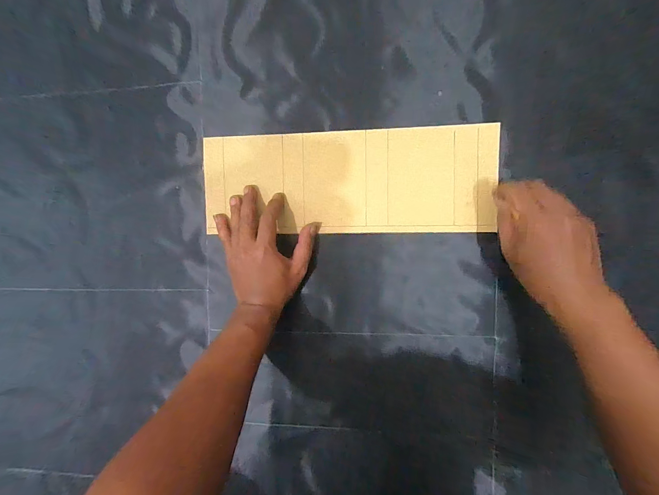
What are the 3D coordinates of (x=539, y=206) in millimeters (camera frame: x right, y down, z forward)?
(201, -39, 290)

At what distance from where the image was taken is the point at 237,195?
397 millimetres

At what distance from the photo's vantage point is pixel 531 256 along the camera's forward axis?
0.30 meters

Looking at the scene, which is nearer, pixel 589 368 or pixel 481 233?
pixel 589 368

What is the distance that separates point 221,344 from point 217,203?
0.19 m

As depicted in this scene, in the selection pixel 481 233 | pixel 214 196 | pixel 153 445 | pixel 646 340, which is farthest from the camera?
pixel 214 196

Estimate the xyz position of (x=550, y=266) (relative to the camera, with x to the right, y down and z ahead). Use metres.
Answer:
(0.208, 0.018, 0.286)

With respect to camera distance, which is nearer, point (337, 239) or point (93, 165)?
point (337, 239)

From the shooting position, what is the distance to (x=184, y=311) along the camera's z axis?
0.87 m

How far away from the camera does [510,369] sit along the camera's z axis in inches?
14.74

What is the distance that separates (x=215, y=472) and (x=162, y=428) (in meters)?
0.06

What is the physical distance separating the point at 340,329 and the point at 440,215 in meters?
0.20

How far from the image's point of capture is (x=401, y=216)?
0.38m

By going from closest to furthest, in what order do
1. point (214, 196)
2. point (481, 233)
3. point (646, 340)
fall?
point (646, 340), point (481, 233), point (214, 196)

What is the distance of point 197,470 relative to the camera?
24.0 cm

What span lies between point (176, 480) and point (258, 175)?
0.32m

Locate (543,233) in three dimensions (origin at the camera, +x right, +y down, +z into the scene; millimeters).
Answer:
(201, -14, 285)

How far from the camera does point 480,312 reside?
0.38 m

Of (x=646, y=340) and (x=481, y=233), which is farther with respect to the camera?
(x=481, y=233)

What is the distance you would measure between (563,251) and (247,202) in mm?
346

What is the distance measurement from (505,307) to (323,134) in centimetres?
31.3

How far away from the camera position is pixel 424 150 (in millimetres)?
376

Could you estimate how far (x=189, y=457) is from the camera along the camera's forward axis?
24.1 cm
